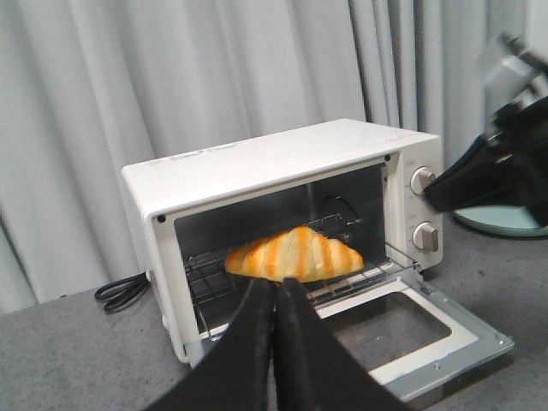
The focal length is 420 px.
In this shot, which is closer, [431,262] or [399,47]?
[431,262]

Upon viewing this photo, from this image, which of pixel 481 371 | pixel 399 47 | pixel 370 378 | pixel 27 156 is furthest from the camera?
pixel 399 47

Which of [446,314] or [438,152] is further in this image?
[438,152]

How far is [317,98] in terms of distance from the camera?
783mm

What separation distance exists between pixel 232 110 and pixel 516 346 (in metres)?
0.515

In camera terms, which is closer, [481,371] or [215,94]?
[481,371]

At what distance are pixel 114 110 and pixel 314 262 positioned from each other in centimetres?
37.9

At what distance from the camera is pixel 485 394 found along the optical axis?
396 mm

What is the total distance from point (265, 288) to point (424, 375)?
0.341m

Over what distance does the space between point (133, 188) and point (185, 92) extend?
256 mm

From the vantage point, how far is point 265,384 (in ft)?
0.220

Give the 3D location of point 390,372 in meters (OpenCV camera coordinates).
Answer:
(0.107, 0.168, 0.390)

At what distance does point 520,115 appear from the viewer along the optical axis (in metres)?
0.303

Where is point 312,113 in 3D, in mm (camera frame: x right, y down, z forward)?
(69, -135, 760)

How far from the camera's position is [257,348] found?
3.05 inches

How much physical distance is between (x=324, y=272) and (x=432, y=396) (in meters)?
0.153

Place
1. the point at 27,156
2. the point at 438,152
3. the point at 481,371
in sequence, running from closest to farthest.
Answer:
the point at 481,371
the point at 438,152
the point at 27,156

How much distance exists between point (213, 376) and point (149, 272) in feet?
1.605

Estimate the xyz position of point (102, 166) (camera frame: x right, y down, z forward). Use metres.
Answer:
(-0.272, -0.035, 0.670)

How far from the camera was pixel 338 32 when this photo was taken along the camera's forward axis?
75.3 centimetres

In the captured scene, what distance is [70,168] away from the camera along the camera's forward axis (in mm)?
659

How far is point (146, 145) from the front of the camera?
2.182ft

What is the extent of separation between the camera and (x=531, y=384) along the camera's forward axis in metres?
0.399
